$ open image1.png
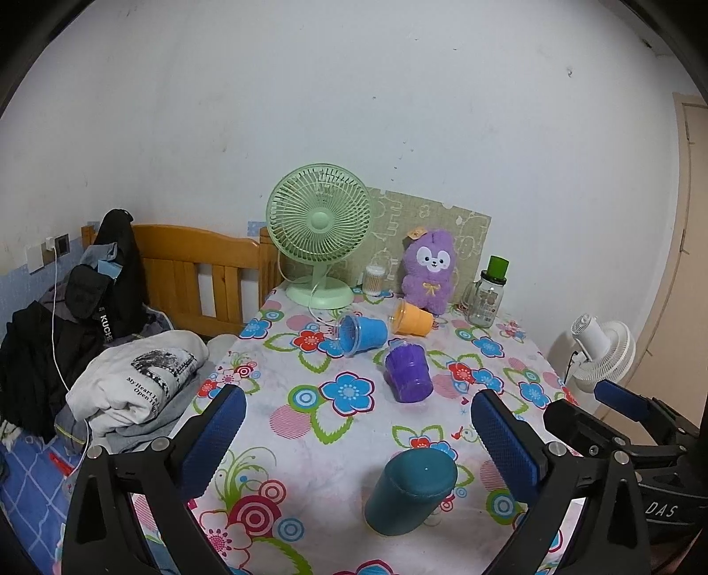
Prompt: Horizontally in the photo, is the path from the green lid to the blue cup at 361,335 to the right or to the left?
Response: Left.

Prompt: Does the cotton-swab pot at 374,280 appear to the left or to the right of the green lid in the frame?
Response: Left.

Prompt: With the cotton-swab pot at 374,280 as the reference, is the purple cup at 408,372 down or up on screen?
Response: Down.

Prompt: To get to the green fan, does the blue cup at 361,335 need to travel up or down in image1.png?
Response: Up.

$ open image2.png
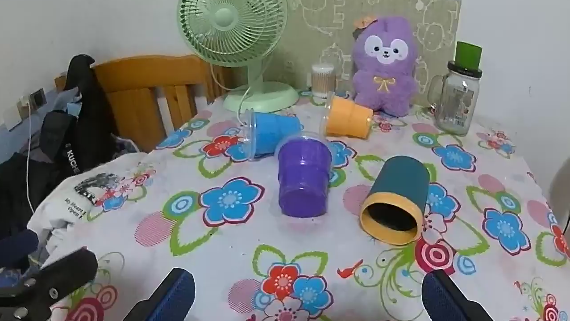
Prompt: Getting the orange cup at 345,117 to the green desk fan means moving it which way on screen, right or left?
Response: Left.

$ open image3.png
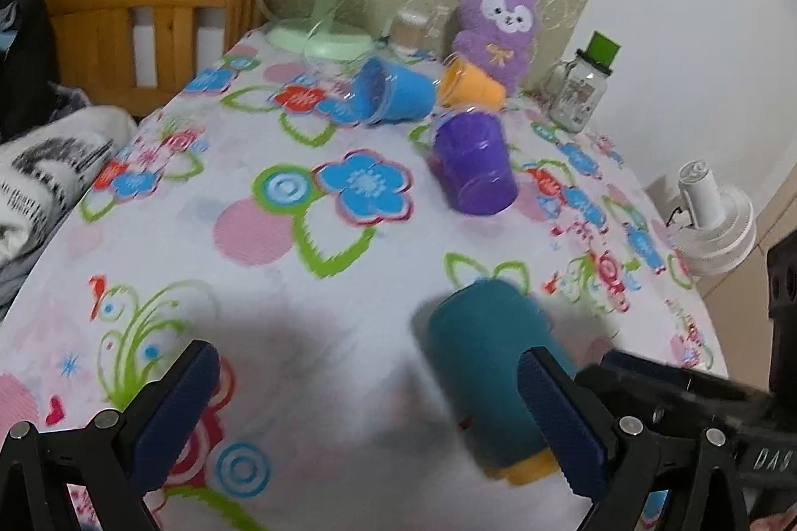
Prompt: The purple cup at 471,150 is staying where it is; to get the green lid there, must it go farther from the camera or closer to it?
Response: Closer.

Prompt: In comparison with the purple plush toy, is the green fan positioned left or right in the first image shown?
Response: Left.

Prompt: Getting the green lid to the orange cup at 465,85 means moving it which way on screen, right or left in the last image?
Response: Left.

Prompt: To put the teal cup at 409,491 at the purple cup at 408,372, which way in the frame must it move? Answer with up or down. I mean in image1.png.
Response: Up.

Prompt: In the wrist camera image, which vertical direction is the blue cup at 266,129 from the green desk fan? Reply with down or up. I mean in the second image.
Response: Down.

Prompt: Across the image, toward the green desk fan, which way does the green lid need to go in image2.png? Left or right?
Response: Left.

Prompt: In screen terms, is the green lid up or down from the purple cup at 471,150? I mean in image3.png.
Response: Up.

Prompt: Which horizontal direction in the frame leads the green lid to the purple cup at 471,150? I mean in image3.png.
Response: Left.

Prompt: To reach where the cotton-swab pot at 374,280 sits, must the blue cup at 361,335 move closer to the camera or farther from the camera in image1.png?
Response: Farther.

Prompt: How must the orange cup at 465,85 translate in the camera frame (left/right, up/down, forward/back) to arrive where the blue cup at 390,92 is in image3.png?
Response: 9.9 cm left / 5.0 cm down / 7.8 cm back.

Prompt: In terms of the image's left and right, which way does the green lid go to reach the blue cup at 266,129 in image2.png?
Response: Left.

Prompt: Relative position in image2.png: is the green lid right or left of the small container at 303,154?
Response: Right.

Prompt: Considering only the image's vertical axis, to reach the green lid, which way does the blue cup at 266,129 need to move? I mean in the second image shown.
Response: Up.

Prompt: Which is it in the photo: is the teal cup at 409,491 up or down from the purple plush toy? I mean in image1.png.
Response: Down.

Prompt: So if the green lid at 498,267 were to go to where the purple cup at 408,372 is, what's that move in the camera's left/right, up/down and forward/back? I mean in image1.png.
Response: 28.0 cm left / 19.8 cm down / 22.5 cm back.

